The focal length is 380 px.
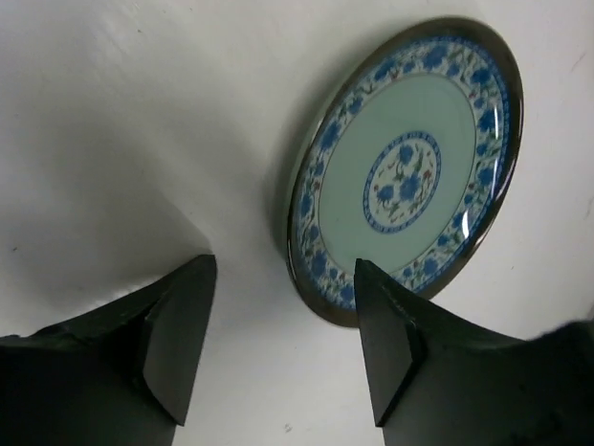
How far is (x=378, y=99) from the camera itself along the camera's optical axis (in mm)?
157

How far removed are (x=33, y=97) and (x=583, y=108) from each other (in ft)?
1.06

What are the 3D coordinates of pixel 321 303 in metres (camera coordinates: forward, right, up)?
(0.177, 0.012, -0.038)

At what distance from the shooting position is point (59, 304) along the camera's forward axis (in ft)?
0.41

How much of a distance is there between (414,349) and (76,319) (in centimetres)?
7.3

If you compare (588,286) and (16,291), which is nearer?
(16,291)

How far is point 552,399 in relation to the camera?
38mm

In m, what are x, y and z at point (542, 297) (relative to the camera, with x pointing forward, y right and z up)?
(0.383, 0.253, -0.076)

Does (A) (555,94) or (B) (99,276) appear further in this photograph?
(A) (555,94)

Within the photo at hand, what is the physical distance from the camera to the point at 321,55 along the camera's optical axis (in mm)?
137

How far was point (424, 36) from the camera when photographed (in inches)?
5.65

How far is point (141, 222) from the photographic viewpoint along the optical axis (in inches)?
4.99

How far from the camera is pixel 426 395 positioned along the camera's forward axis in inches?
2.49

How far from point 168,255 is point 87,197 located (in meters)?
0.04

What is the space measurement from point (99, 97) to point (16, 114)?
0.02 m

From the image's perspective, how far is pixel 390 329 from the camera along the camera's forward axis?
0.09 m

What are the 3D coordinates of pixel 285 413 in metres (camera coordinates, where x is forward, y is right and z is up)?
(0.219, -0.007, -0.112)

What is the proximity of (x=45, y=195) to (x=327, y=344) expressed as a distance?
0.520 ft

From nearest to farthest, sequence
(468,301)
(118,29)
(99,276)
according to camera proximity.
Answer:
(118,29) < (99,276) < (468,301)

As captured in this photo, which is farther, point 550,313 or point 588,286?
point 588,286

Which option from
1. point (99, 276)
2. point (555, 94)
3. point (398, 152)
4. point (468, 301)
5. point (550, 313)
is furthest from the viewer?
point (550, 313)

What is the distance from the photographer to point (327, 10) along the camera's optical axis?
13.1 centimetres

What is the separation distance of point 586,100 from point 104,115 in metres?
0.31
